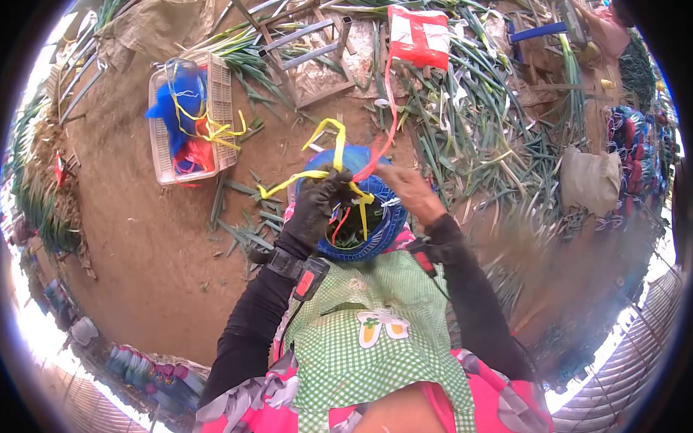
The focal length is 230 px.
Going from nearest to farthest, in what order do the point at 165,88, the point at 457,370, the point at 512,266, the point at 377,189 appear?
1. the point at 457,370
2. the point at 377,189
3. the point at 165,88
4. the point at 512,266

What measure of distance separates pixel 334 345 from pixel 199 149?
108.6 centimetres

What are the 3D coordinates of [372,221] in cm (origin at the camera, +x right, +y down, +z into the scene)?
(6.3, 1.2, 55.0)

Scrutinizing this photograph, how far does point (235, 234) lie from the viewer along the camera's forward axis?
121.0 cm

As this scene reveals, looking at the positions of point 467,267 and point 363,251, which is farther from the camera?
point 363,251

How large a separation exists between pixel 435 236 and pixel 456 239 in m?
0.033

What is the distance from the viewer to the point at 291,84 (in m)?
0.941

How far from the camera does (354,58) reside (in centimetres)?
90.7

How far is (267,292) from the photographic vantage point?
0.302 metres

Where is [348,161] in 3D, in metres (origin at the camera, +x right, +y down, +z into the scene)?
(0.005, -0.124, 0.504)

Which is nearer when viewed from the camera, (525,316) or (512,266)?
(512,266)

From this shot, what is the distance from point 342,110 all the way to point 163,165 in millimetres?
1010

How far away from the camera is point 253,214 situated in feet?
3.886

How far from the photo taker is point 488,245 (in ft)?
4.447

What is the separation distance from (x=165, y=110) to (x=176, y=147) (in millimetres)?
211

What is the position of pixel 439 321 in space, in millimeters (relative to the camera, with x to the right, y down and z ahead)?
(220, 247, 459)

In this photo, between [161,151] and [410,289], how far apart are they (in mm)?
1275

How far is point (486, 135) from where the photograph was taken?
102.6 cm

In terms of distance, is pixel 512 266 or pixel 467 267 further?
pixel 512 266

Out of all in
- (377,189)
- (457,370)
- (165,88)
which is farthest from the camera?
(165,88)

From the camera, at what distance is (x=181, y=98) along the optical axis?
0.710 meters

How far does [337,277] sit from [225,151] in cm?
86.1

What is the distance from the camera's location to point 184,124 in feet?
2.594
